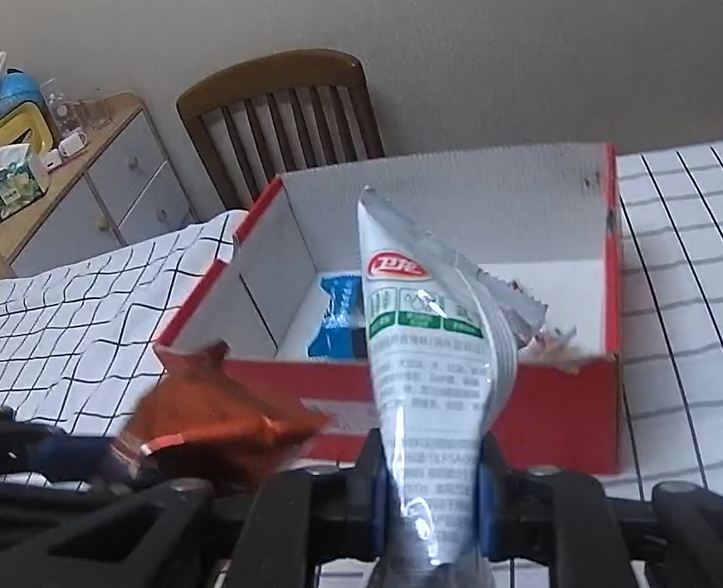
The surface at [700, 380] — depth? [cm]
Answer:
35.3 cm.
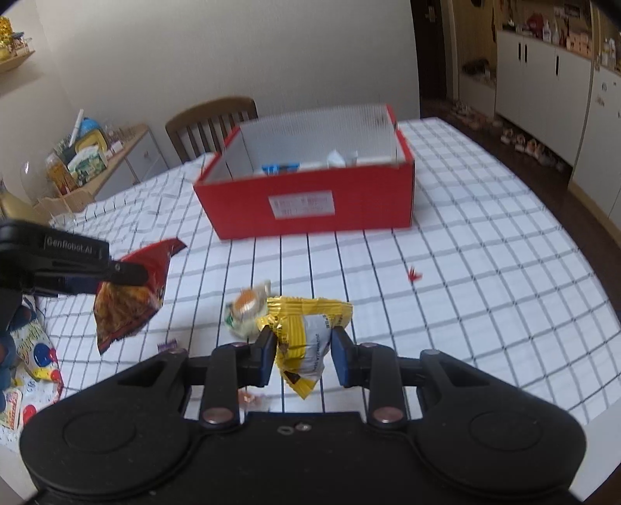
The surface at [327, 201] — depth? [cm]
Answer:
34.6 cm.
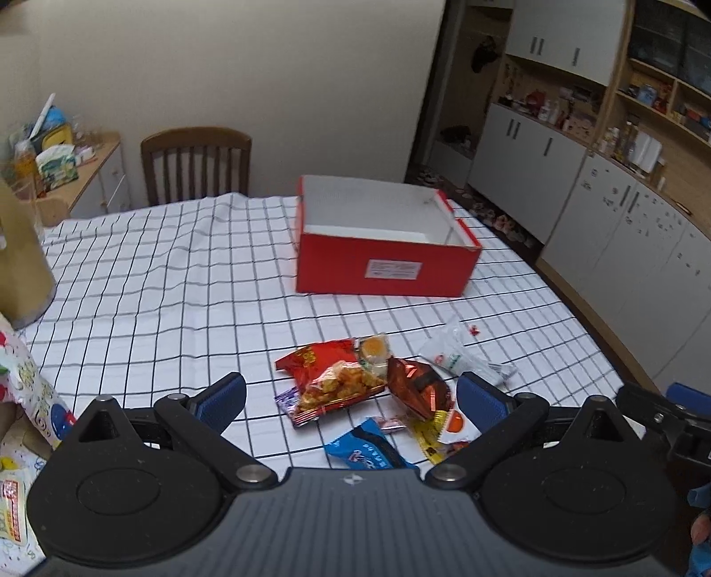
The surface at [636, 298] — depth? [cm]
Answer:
143.5 cm.
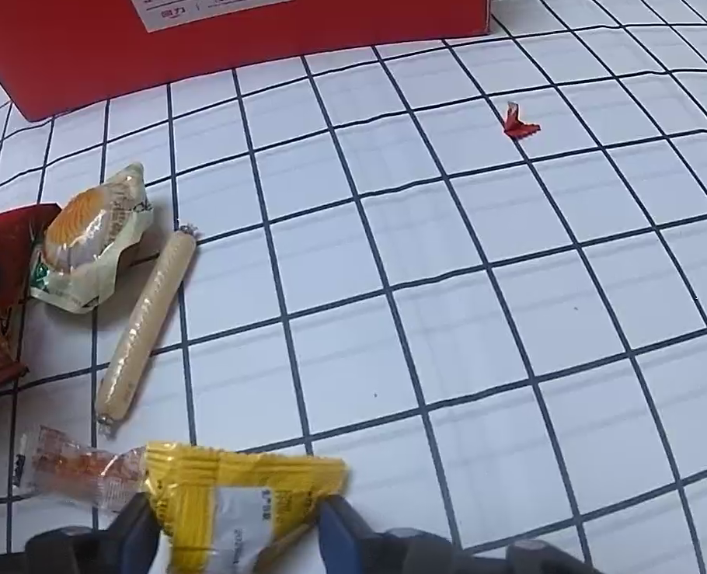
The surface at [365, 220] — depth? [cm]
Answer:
22.7 cm.
